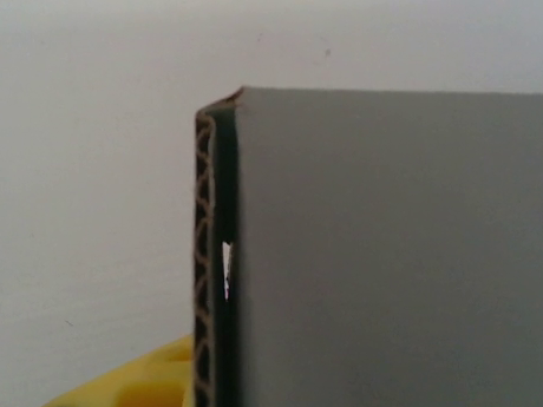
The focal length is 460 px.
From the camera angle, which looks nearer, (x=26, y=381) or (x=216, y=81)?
(x=26, y=381)

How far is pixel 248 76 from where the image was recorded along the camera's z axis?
0.25 m

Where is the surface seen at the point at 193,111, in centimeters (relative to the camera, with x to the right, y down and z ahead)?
(-4.0, -4.7, 23.4)

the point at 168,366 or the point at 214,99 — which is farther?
the point at 214,99

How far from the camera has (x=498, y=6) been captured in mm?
291

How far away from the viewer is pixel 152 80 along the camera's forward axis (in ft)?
0.77

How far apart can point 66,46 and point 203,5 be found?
7.8 centimetres

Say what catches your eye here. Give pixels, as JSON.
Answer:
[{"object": "card", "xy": [427, 279]}]

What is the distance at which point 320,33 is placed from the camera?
26.2 cm

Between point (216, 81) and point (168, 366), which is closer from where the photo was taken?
point (168, 366)

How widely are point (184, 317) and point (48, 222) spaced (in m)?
0.08

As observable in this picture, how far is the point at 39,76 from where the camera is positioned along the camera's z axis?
224 millimetres

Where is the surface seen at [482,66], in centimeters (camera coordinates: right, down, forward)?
(12.3, -8.0, 27.6)

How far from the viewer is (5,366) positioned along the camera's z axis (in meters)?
0.19

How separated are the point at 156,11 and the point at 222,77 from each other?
0.05 meters

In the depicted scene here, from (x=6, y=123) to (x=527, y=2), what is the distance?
0.31 meters

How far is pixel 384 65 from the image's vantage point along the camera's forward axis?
264mm

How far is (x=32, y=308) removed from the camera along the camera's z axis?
195 millimetres
